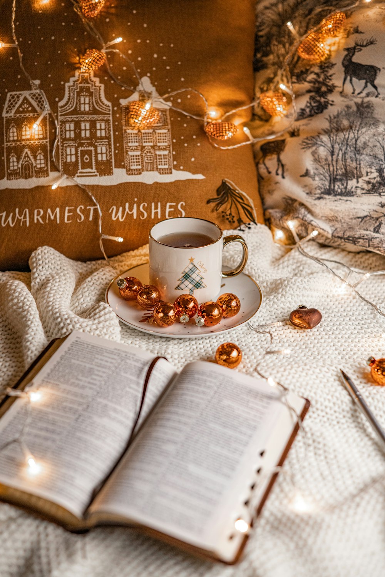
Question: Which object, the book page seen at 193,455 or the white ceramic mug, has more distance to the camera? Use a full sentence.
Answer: Depth comparison of the book page seen at 193,455 and the white ceramic mug: the farther is the white ceramic mug.

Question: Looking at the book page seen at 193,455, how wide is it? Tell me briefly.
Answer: The book page seen at 193,455 is roughly 109 mm across.

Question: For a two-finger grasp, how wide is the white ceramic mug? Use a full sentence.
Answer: From the image, the width of the white ceramic mug is estimated at 112 mm.

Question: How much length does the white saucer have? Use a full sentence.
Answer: The longest measurement of the white saucer is around 176 mm.

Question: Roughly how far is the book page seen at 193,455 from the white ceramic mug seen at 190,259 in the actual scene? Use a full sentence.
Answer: Going straight from the book page seen at 193,455 to the white ceramic mug seen at 190,259 covers 241 mm.

